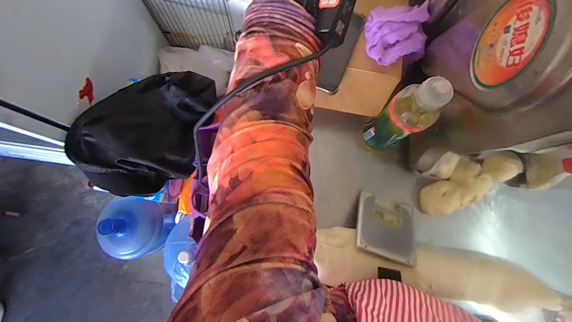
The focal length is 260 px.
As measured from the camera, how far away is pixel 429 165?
0.468 meters

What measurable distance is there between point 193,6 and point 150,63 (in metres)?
0.263

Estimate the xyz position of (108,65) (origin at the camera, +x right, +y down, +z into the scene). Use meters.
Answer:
(-0.549, -0.296, 0.798)

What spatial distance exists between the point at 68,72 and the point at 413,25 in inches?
32.18

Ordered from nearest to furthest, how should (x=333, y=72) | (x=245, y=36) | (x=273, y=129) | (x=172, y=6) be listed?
(x=273, y=129)
(x=245, y=36)
(x=333, y=72)
(x=172, y=6)

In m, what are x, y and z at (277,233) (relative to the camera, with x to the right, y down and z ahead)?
(-0.005, 0.049, 0.175)

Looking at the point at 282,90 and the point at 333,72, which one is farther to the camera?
the point at 333,72

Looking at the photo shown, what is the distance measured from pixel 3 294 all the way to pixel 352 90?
5.412 ft

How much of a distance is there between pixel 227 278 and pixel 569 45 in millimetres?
331

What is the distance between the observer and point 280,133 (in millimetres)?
226

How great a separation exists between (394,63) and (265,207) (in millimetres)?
436

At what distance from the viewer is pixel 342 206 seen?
0.527m

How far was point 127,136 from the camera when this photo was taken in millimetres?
644

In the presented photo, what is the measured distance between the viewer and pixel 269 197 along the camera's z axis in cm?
18.7

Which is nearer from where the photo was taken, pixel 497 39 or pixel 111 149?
pixel 497 39

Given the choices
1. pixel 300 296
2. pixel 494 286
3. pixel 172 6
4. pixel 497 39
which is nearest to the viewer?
pixel 300 296

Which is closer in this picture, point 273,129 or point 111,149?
point 273,129

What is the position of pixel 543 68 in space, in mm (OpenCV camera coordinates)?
(236, -85, 237)

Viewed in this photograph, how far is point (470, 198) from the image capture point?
1.630 feet

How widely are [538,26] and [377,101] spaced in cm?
24.5

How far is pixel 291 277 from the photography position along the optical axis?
0.537 ft

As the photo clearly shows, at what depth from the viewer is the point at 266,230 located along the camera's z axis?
6.84 inches

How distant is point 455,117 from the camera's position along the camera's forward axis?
42.2cm
